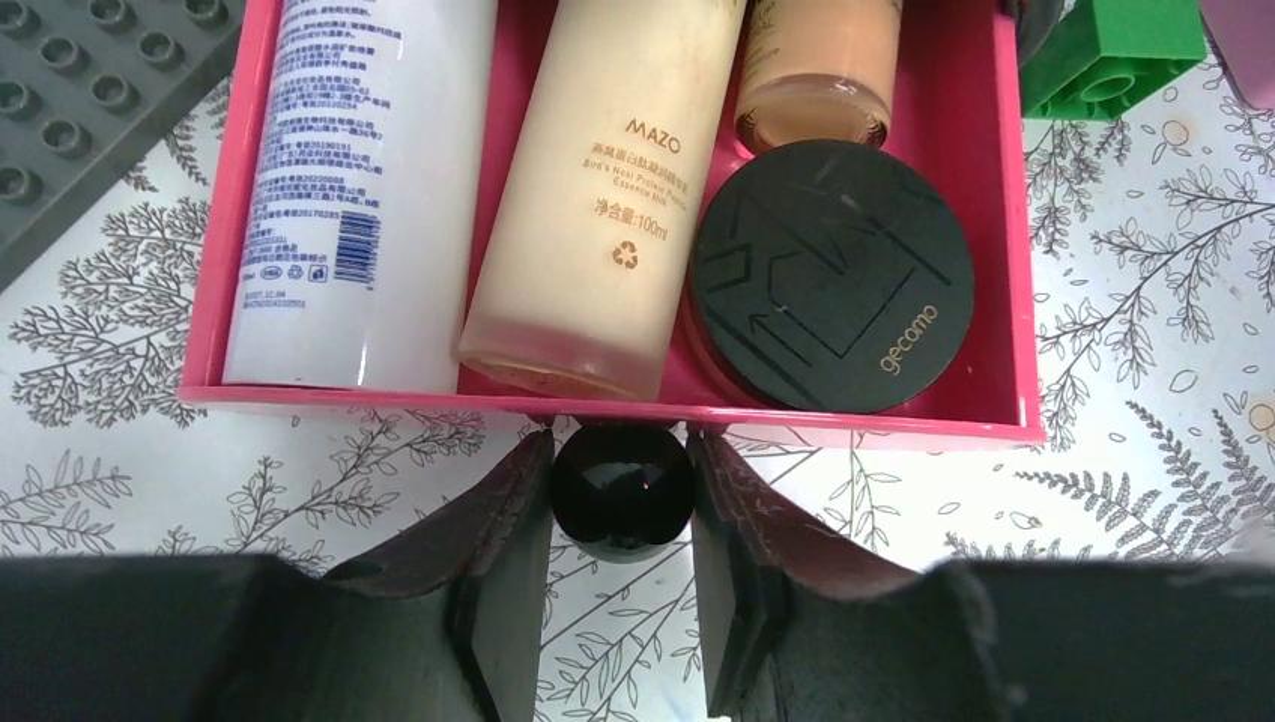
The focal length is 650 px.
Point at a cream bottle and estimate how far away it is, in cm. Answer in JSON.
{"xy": [573, 309], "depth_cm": 12.6}
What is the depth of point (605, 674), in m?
0.163
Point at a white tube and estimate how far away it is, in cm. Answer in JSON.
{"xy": [364, 194], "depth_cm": 12.9}
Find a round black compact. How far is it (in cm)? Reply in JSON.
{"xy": [830, 256], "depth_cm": 13.6}
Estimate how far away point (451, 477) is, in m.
0.167
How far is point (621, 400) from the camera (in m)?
0.124
